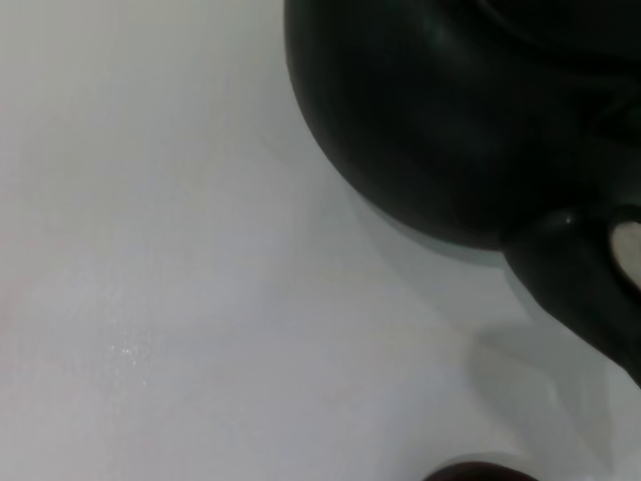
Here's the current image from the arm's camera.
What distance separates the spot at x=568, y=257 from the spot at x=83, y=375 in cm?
14.0 centimeters
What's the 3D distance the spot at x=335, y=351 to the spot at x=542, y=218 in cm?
7.7 centimeters
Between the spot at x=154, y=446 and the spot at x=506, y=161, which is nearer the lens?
The spot at x=506, y=161
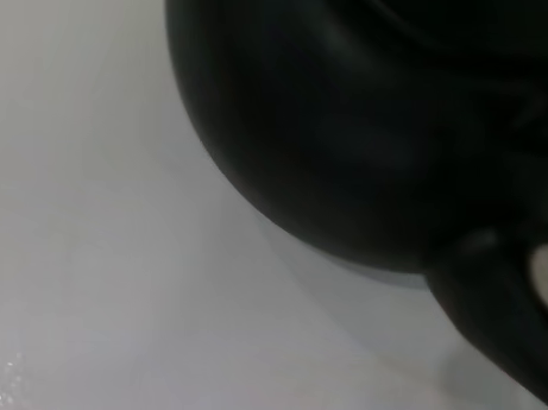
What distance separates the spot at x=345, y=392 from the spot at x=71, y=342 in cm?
7.6 centimeters
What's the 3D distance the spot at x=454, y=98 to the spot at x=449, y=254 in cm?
3.5 centimeters
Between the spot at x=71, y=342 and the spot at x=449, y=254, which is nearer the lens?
The spot at x=449, y=254
